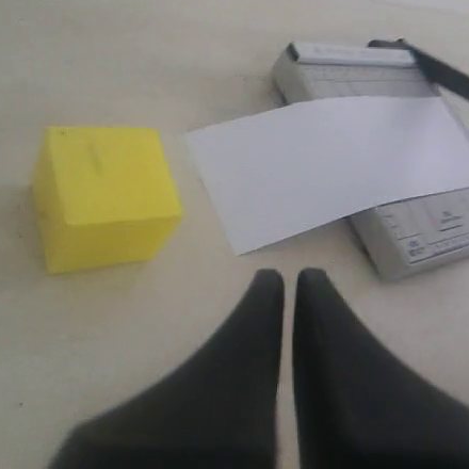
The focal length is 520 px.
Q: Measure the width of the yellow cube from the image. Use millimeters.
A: 82 mm.
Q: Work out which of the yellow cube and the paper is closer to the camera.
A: The yellow cube.
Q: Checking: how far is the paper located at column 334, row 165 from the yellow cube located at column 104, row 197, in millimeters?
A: 194 mm.
